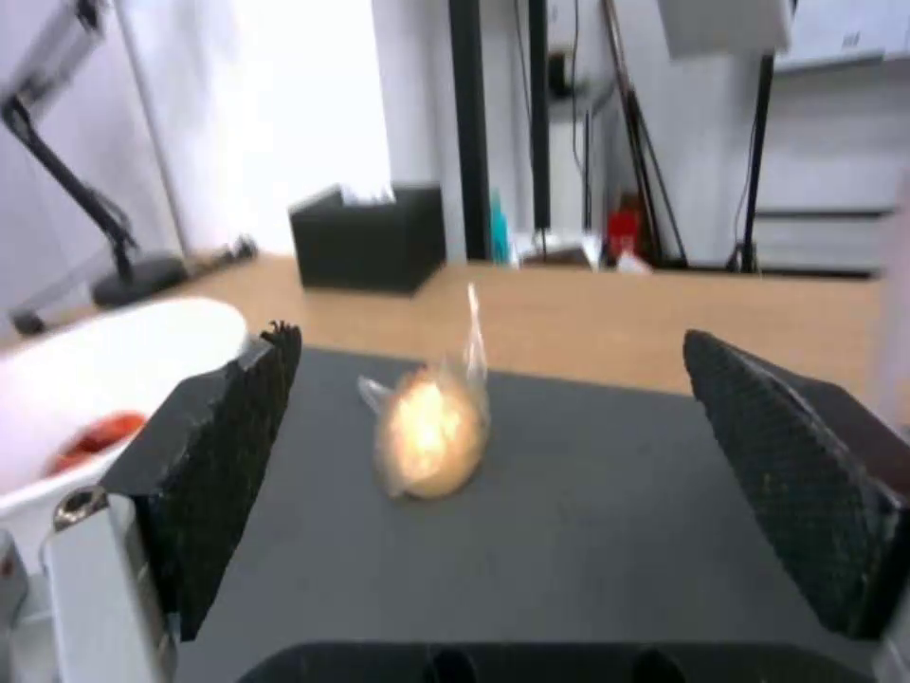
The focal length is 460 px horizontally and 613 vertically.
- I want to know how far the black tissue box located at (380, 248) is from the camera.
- about 64.1 centimeters
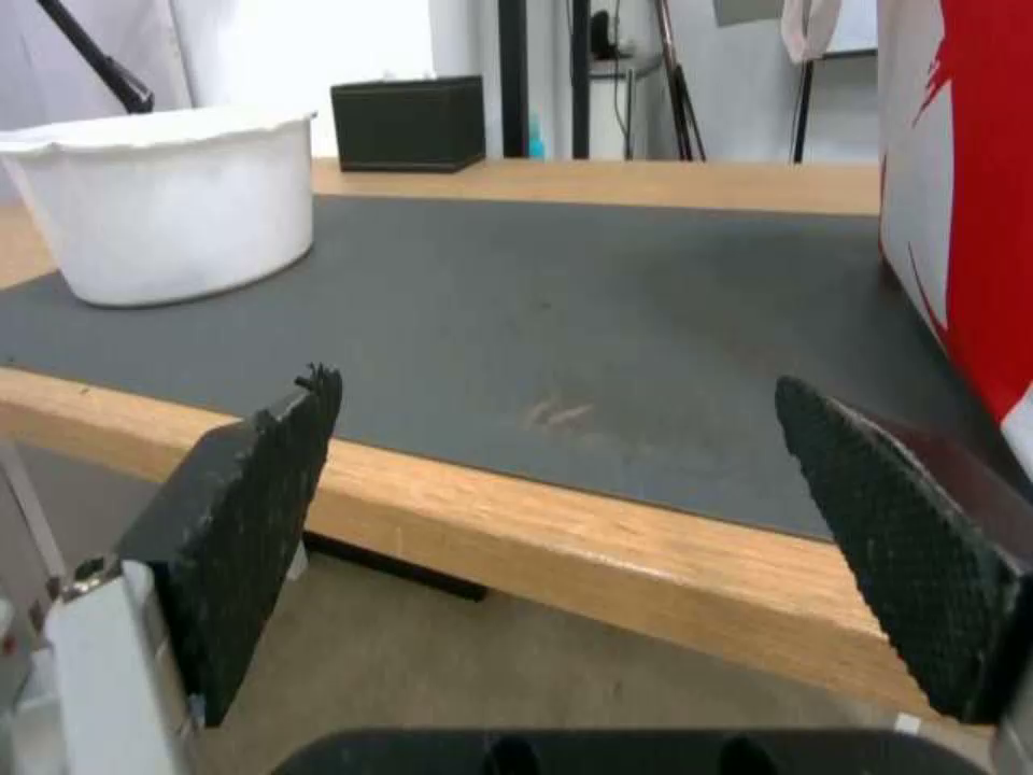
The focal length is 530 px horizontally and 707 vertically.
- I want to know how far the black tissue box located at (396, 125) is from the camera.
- about 76.7 centimeters
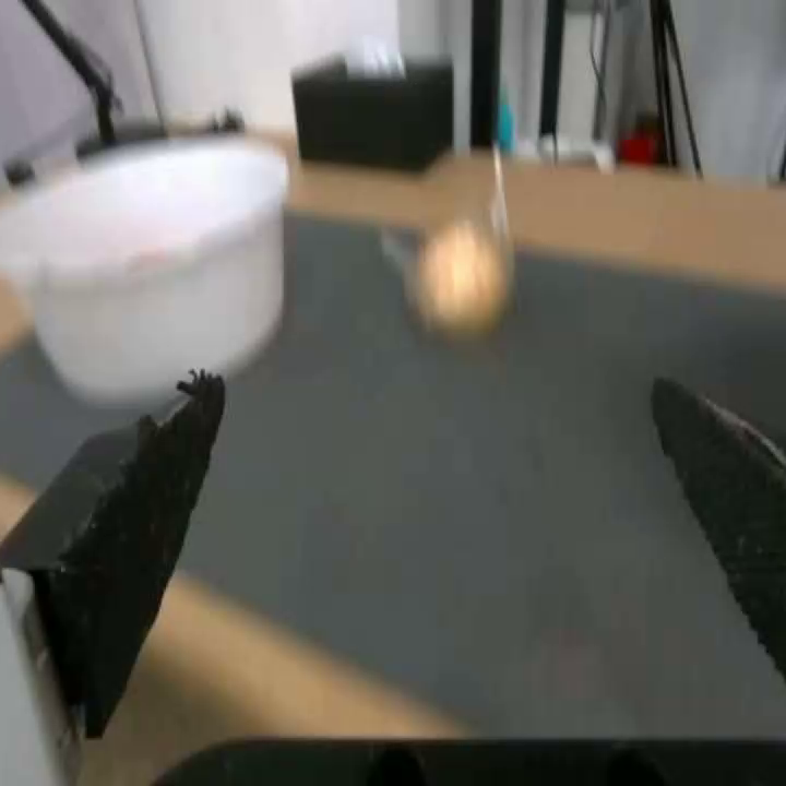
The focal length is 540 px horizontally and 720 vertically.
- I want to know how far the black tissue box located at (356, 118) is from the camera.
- about 72.3 centimeters
